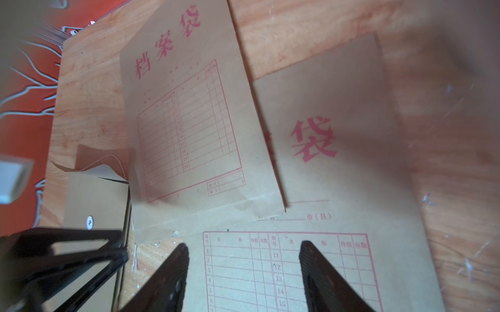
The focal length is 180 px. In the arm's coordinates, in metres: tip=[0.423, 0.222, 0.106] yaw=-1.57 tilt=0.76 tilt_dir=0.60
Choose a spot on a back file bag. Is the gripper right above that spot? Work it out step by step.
Back file bag: pixel (359, 177)
Spot straight below the gripper: (287, 220)
Offset right in the picture ≈ 0.062 m
Offset up in the picture ≈ 0.039 m
Picture right, in the arm's axes = (cos(yaw), sin(yaw)) = (cos(-1.57), sin(-1.57)) = (0.001, -1.000)
Picture up, in the arm's axes = (-sin(yaw), cos(yaw)) = (1.000, 0.001)
Move = offset right * picture right + offset up * picture up = 0.062 * (0.001, -1.000) + 0.039 * (1.000, 0.001) = (0.039, -0.062) m
Target = tip + move = (0.423, 0.222) + (0.039, -0.062) = (0.462, 0.160) m
Length of the move = sqrt(0.039^2 + (-0.062)^2) = 0.073 m
Lined up (within 0.02 m)? 0.073 >= 0.02, so no
